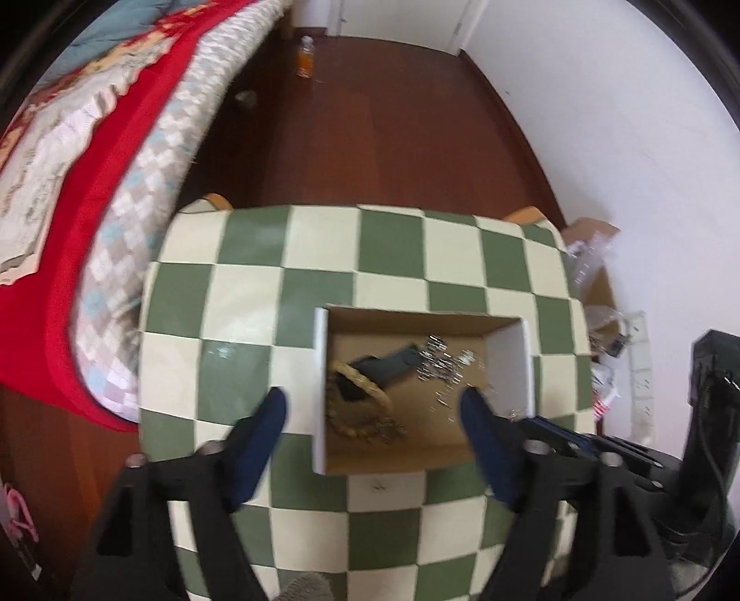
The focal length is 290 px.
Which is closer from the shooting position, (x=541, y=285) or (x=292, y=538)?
(x=292, y=538)

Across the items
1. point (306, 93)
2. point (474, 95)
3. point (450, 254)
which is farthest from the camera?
point (474, 95)

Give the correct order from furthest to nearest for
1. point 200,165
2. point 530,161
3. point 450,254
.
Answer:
point 530,161
point 200,165
point 450,254

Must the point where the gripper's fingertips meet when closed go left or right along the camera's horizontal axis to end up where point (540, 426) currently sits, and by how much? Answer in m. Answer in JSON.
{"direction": "right", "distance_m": 0.111}

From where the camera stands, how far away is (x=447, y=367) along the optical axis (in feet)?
0.904

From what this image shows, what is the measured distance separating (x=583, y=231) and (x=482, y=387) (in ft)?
2.340

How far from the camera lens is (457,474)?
9.88 inches

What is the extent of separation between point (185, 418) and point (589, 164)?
1282 millimetres

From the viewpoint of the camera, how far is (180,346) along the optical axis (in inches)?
9.23

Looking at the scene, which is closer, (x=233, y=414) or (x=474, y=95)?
(x=233, y=414)

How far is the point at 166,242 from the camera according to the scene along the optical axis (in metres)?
0.257

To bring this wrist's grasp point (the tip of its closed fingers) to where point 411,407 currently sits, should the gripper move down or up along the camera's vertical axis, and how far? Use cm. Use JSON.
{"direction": "down", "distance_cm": 5.6}

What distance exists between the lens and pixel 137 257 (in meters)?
0.258

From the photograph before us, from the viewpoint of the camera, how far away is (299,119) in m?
0.891

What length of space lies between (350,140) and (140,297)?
904 millimetres

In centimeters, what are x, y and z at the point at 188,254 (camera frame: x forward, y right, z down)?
(25.9, -20.1, -6.5)

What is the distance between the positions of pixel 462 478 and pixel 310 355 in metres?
0.202

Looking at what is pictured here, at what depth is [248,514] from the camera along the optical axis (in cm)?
20.5

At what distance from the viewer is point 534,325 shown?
31.3 cm

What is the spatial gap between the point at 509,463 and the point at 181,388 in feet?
0.908

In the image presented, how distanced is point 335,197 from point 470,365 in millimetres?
711

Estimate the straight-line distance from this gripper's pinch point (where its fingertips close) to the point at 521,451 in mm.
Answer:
75

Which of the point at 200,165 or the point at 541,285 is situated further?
the point at 200,165

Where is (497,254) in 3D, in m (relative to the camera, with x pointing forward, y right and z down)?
(0.328, 0.157, -0.076)

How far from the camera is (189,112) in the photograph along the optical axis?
0.321m

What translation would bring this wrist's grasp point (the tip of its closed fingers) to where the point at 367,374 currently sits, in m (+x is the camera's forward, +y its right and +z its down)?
(0.084, -0.003, 0.011)

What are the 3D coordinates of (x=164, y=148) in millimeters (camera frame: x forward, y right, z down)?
(287, -314, -251)
